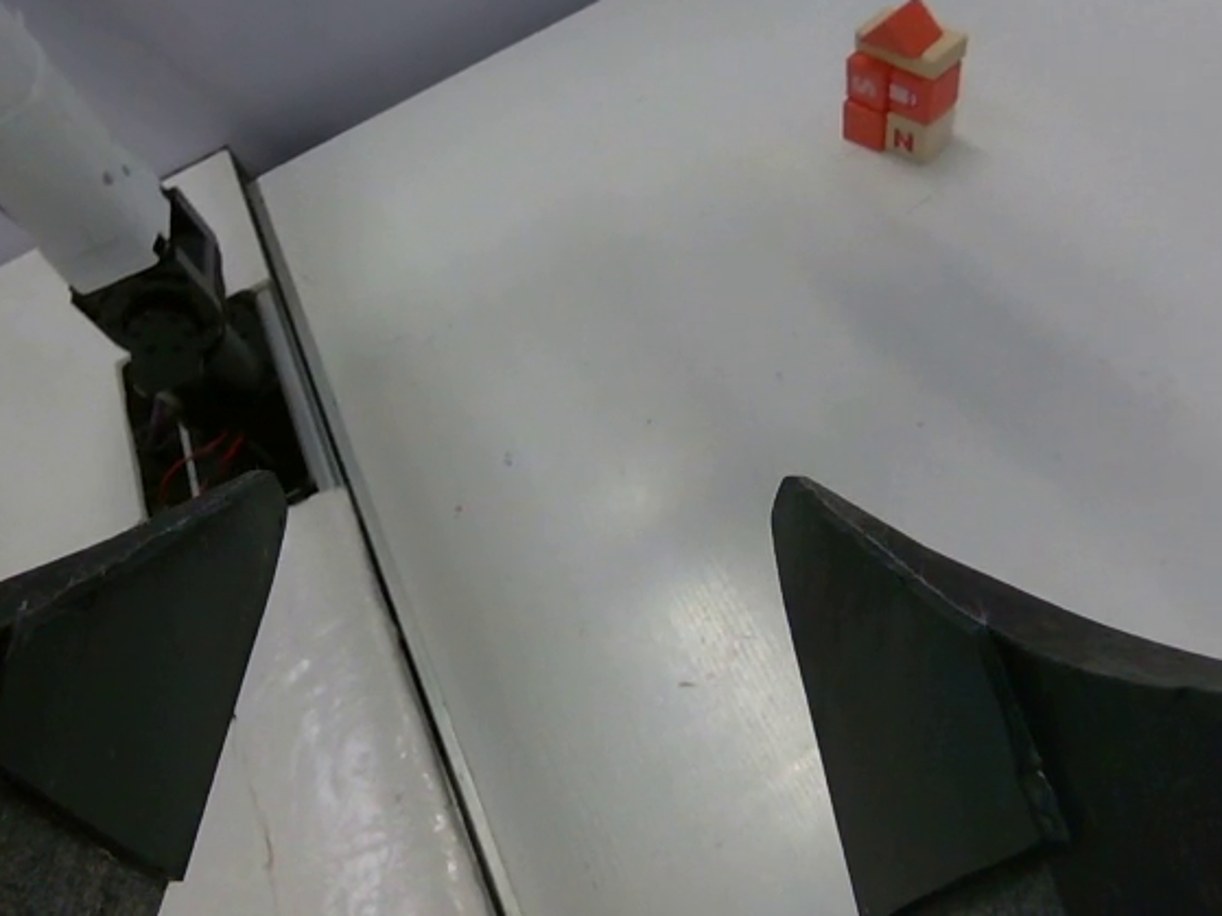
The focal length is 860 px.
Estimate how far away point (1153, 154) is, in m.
0.500
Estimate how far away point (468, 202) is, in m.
0.640
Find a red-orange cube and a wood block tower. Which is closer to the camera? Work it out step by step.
Red-orange cube: at (866, 127), depth ≈ 55.5 cm
Wood block tower: at (903, 64), depth ≈ 50.3 cm
Depths: 50.3 < 55.5
Closer to the camera: wood block tower
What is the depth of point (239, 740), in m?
0.434
